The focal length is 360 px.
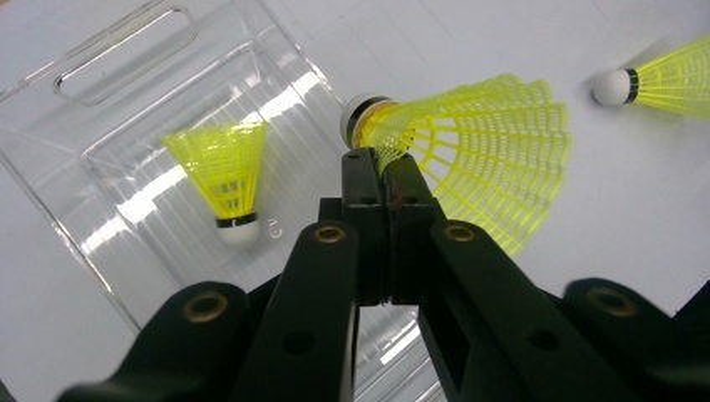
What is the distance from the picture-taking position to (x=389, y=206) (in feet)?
0.298

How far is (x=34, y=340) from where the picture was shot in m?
0.237

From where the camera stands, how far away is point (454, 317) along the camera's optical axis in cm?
6.7

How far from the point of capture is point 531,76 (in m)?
0.293

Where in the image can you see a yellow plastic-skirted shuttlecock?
[469,154]

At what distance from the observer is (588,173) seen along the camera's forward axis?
0.288m

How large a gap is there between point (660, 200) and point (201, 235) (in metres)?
0.357

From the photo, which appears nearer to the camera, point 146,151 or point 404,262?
point 404,262

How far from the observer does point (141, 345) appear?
5.3cm

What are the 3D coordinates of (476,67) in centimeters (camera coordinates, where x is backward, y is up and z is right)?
(-28.9, 10.7, 9.7)

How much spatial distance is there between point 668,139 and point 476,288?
1.117ft

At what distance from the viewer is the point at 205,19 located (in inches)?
10.76

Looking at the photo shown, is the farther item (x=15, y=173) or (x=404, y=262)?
(x=15, y=173)

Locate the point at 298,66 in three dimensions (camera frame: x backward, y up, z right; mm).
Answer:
(-276, 103, -43)

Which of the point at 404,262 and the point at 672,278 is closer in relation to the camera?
the point at 404,262

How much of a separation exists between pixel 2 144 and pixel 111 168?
74 mm

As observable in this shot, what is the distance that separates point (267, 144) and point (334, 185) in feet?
0.188

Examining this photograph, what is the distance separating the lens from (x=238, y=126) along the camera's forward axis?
210mm
